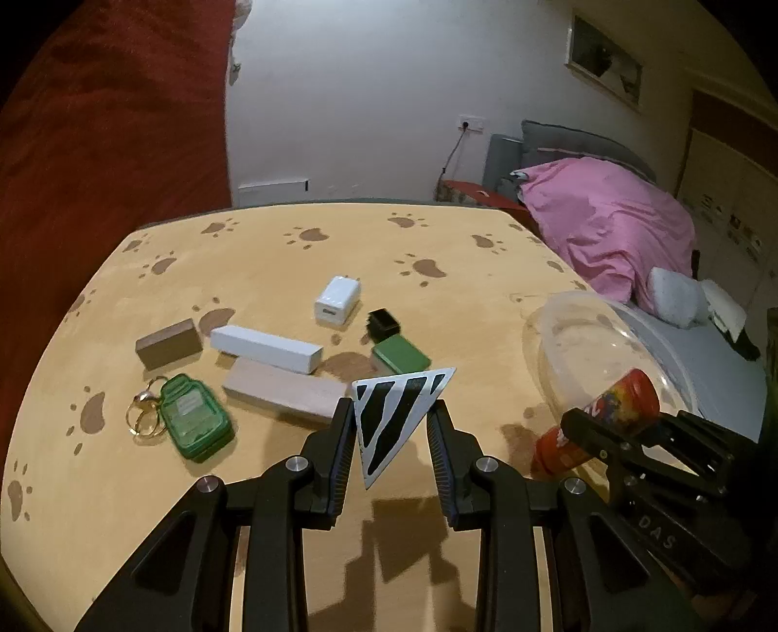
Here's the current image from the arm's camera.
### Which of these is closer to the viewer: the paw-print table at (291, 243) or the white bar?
white bar

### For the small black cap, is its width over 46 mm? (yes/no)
No

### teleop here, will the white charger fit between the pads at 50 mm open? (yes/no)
Yes

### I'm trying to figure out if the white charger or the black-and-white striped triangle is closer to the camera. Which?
black-and-white striped triangle

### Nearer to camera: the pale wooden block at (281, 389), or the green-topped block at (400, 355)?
pale wooden block

